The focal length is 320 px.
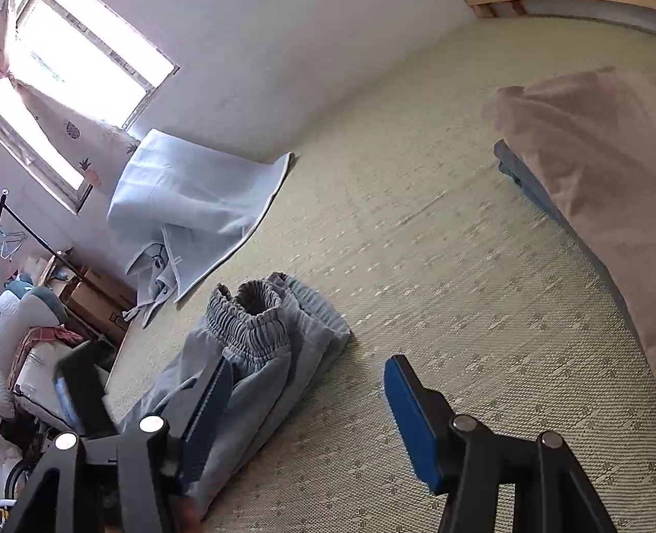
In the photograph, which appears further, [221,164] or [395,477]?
[221,164]

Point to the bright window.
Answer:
(74,67)

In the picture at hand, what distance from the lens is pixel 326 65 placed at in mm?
1119

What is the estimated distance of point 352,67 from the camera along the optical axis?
113.1 cm

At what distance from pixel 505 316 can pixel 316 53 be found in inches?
49.21

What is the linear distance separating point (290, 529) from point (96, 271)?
72.73 inches

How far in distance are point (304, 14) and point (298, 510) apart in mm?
1475

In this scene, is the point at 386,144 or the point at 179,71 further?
the point at 179,71

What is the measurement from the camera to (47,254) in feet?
4.41

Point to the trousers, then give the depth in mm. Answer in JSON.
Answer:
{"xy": [264, 334], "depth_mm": 359}

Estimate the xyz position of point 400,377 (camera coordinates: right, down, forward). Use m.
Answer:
(0.026, 0.039, 0.104)

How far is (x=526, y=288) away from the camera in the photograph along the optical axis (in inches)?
10.53

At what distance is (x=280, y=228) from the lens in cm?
73.7

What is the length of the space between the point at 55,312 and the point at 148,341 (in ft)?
2.05

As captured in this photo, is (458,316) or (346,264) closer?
(458,316)

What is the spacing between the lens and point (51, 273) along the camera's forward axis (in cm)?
122.7

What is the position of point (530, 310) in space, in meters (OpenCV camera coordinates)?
(0.190, 0.040, 0.251)

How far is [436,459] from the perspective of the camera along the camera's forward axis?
0.07 meters

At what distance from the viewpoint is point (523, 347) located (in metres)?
0.24
